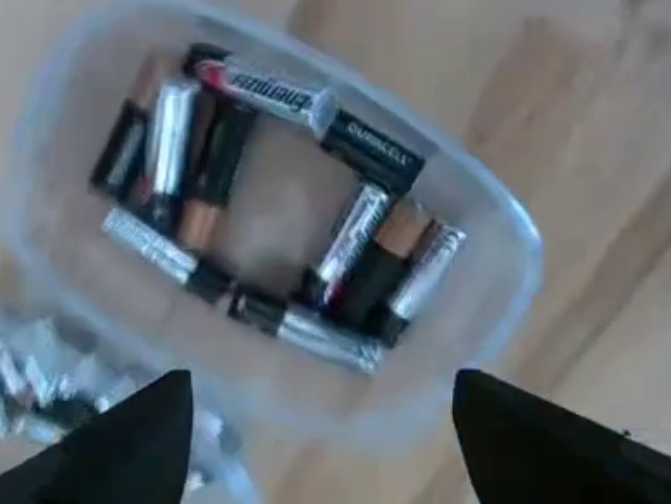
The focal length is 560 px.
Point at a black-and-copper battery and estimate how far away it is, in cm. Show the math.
Pixel: (370, 152)
Edge pixels: (329, 127), (414, 180)
Size in the image = √((414 − 329)² + (180 − 127)²) = 100 px
Actual size ≈ 3.3 cm
Distance = focal length × actual size / size in the image = 560 × 3.3 / 100 = 18.5 cm
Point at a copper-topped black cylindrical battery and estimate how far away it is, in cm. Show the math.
Pixel: (119, 167)
Edge pixels: (107, 192), (169, 56)
Size in the image = √((169 − 107)² + (192 − 56)²) = 149 px
Actual size ≈ 5.3 cm
Distance = focal length × actual size / size in the image = 560 × 5.3 / 149 = 19.9 cm
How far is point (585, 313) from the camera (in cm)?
21.4
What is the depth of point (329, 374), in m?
0.24
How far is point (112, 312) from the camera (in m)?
0.23
